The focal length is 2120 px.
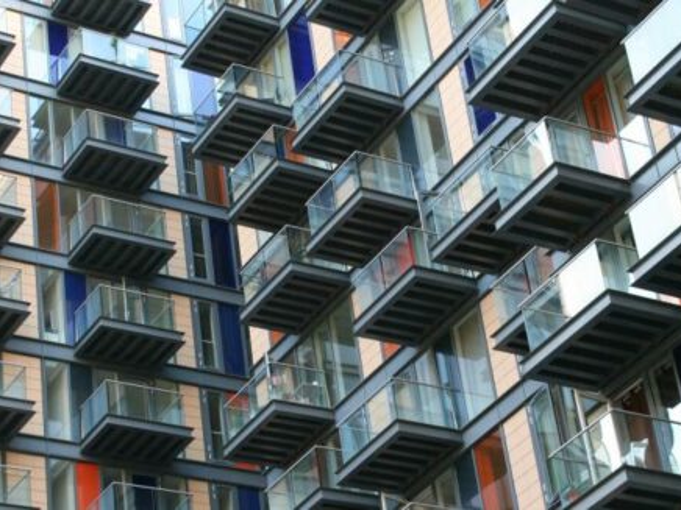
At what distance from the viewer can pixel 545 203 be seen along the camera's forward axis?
35076mm

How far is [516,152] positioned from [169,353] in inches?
734

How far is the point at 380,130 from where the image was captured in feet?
144

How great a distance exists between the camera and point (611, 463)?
32.1 m

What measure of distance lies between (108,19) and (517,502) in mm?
25473

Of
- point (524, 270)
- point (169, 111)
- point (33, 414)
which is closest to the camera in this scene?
point (524, 270)

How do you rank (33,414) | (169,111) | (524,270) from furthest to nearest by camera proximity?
(169,111) > (33,414) > (524,270)

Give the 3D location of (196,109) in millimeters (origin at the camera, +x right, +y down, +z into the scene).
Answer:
(-3915, -3937, 57443)

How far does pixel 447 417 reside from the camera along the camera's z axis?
39037 millimetres

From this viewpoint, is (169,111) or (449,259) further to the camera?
(169,111)

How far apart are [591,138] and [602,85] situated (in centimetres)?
140

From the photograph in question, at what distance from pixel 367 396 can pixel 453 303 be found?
3.31m

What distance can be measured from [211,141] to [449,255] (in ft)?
40.4

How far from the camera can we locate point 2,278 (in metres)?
51.0

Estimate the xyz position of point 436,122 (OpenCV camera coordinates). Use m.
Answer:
(1.92, -2.65, 42.19)

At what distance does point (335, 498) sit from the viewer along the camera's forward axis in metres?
41.2

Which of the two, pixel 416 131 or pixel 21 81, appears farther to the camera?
pixel 21 81

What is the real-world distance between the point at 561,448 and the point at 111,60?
26.2 m

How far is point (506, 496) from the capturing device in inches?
1462

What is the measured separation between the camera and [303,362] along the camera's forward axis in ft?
148

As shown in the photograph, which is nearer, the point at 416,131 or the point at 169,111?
the point at 416,131

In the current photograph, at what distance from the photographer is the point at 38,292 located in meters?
52.2

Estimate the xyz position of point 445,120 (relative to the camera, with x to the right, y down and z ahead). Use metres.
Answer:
(2.08, -2.65, 41.66)
